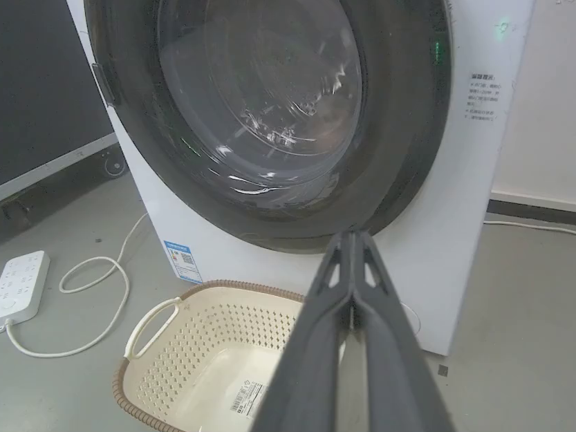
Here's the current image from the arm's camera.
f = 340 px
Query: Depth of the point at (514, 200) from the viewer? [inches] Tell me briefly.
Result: It's roughly 33.9 inches from the lens.
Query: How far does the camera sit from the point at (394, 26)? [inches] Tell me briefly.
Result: 11.9 inches from the camera.
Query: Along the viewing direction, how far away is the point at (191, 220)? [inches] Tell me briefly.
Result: Maybe 26.7 inches.
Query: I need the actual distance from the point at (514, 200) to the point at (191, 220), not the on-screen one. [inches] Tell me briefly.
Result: Estimated: 32.7 inches.
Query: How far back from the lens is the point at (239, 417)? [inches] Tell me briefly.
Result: 22.1 inches from the camera.
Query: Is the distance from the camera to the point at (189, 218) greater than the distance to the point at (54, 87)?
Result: Nope.
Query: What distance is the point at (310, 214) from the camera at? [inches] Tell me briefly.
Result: 18.5 inches or so.
